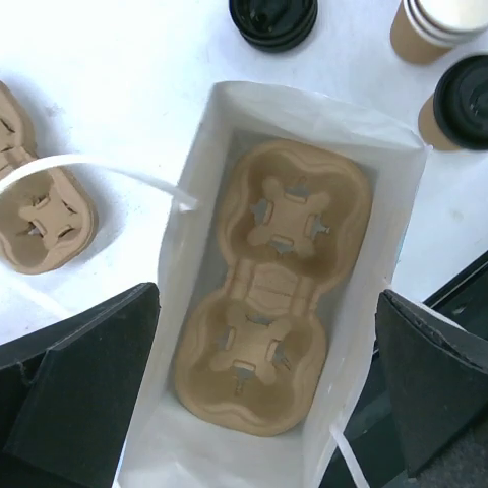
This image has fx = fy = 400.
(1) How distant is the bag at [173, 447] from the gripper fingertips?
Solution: Distance is 161 millimetres.
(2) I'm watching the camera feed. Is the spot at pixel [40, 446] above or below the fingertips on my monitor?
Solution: The spot at pixel [40, 446] appears below the fingertips in the frame.
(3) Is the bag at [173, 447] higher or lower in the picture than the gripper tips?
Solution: In the picture, the bag at [173, 447] appears lower than the gripper tips.
